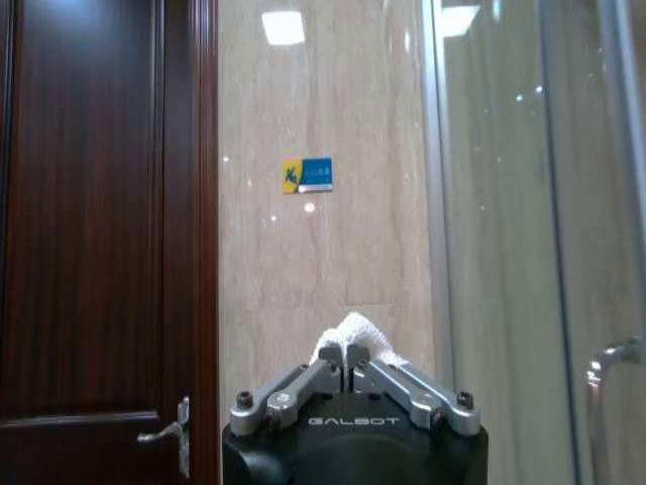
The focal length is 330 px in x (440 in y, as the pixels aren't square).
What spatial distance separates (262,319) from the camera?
2.550ft

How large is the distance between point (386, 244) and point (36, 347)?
3.143 feet

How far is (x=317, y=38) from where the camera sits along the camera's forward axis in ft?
2.721

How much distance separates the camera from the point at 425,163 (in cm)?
80.6

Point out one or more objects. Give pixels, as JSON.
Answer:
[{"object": "small tuft", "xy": [351, 332]}]

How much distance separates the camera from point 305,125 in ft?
2.683

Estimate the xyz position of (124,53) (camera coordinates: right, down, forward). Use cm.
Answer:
(-57.9, -41.6, 92.2)

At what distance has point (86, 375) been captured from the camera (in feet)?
2.840

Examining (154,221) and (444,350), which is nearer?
(444,350)

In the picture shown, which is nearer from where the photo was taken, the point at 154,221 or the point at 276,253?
the point at 276,253

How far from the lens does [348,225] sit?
79.7cm

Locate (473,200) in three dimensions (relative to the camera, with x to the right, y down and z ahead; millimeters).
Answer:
(342, -81, 752)

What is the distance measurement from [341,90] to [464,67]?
302mm

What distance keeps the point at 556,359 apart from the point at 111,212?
1.033 m

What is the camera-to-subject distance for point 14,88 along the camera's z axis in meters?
0.917

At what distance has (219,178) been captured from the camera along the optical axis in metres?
0.807

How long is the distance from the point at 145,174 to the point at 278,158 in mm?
396

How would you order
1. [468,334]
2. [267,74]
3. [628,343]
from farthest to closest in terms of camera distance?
[267,74], [468,334], [628,343]
